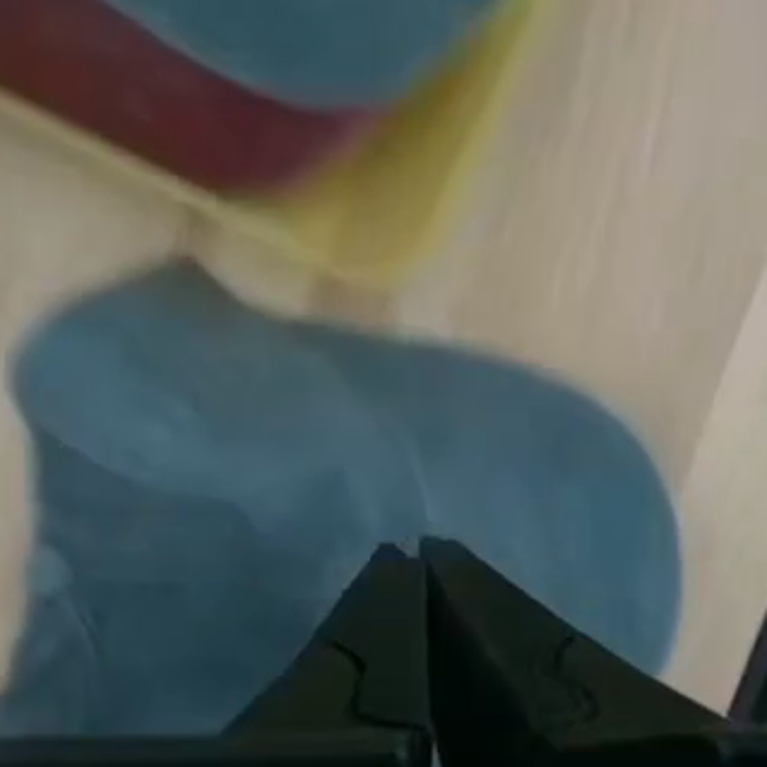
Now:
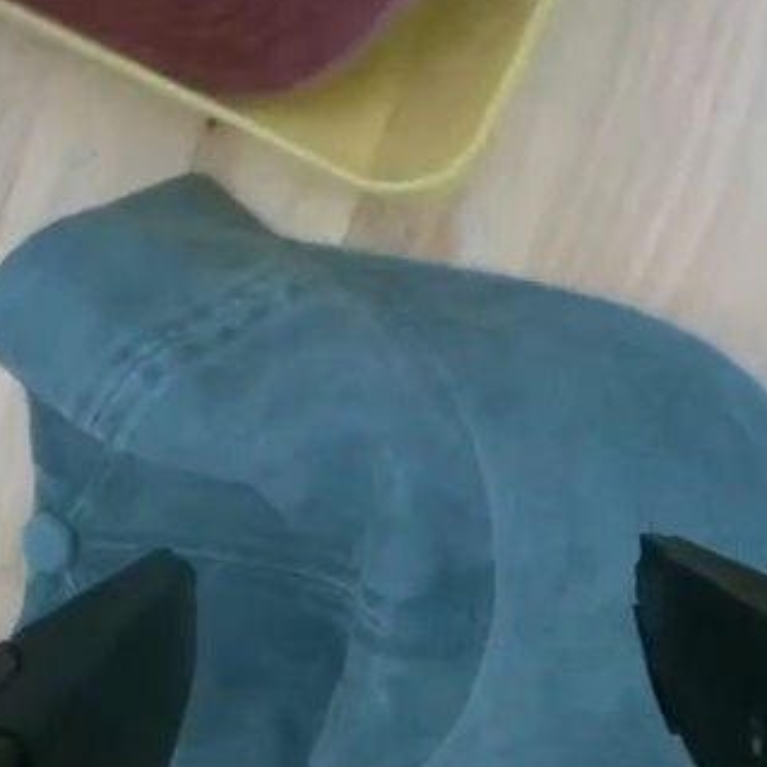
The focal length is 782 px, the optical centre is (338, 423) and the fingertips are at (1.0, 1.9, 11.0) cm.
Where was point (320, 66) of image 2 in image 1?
[290, 175]
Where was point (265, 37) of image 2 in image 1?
[244, 151]
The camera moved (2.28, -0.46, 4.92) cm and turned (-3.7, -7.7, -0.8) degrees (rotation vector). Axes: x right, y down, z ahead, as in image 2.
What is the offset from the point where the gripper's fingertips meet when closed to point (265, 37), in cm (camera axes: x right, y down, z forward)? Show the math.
Match in image 1: (244, 151)
Lens distortion: small
Without the rotation = (244, 151) rotated by (3.7, 7.7, 0.8) degrees = (353, 94)
Parallax in x = 353 - 265 = 88 px
Pixels from centre = 353 - 338 = 15 px
Depth = (focal length * move right - pixels from centre * move ahead) / parallax = (782 * 2.28 - 15 * 4.92) / 88 = (1782.96 - 73.8) / 88 = 1709.16 / 88 = 19.4 cm
Right of the camera = (x - centre x) * depth / focal length = (265 - 338) * 19.4 / 782 = -1.8 cm
Down from the camera = (y - centre y) * depth / focal length = (37 - 423) * 19.4 / 782 = -9.6 cm
From the fingertips = (right, down, depth) - fingertips = (-1.8, -9.6, 19.4) - (1.0, 1.9, 11.0) = (-2.8, -11.5, 8.4) cm
Between the fingers? no
